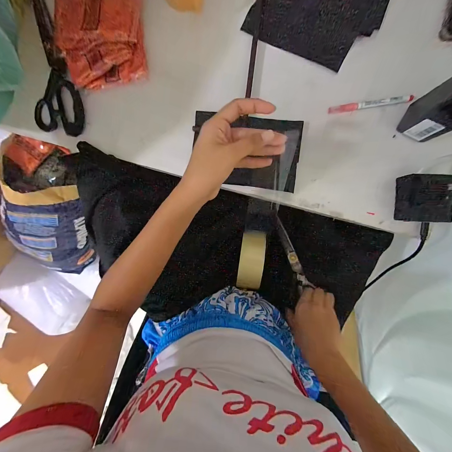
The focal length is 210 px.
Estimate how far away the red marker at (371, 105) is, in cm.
36.8
